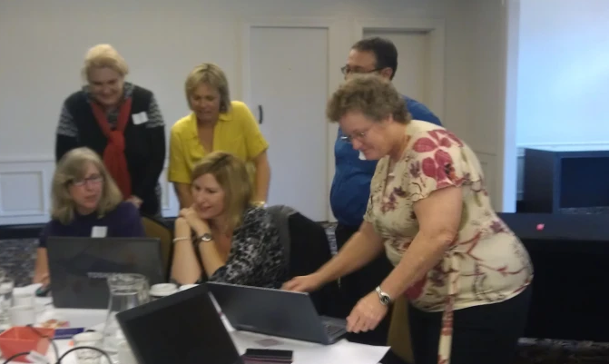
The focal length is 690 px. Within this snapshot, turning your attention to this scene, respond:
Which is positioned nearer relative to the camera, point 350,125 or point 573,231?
point 350,125

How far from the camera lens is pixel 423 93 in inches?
279

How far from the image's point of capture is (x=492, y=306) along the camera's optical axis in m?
1.80

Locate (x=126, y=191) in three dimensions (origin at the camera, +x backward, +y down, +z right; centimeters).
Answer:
(-323, 5, -83)

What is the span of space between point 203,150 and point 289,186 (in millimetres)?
3635

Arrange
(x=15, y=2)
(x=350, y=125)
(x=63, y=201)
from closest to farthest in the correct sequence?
1. (x=350, y=125)
2. (x=63, y=201)
3. (x=15, y=2)

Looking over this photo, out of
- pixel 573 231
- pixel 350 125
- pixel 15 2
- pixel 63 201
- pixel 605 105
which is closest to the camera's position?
pixel 350 125

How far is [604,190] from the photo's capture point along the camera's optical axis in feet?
24.7

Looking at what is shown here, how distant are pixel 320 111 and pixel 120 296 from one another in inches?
204

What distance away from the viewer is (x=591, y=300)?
10.8 ft

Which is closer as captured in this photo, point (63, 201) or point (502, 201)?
point (63, 201)

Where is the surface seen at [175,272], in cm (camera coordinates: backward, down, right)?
(-239, 32, -45)

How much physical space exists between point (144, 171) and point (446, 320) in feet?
6.10

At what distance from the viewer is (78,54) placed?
621 centimetres

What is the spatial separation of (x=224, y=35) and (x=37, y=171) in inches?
82.7

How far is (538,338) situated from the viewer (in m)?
3.40

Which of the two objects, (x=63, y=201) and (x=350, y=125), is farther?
(x=63, y=201)

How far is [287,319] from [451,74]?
5650 millimetres

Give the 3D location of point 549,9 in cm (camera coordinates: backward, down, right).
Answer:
(-714, -179, 255)

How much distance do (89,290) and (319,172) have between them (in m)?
4.90

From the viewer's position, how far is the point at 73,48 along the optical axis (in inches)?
243

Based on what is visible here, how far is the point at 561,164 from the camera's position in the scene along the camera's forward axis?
7068 millimetres

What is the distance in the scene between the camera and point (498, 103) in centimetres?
637
